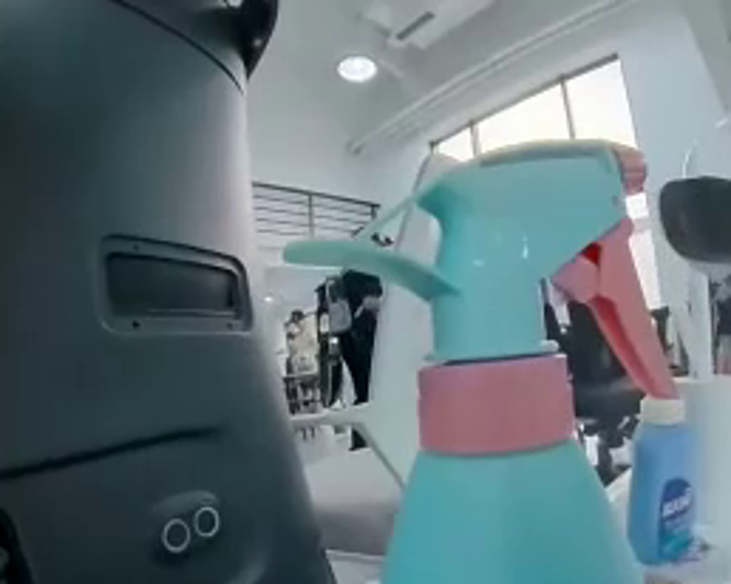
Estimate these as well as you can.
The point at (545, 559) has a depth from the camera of 5.1 cm.
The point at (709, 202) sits 9.0 cm from the camera.
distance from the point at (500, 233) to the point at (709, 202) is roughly 7.0 cm
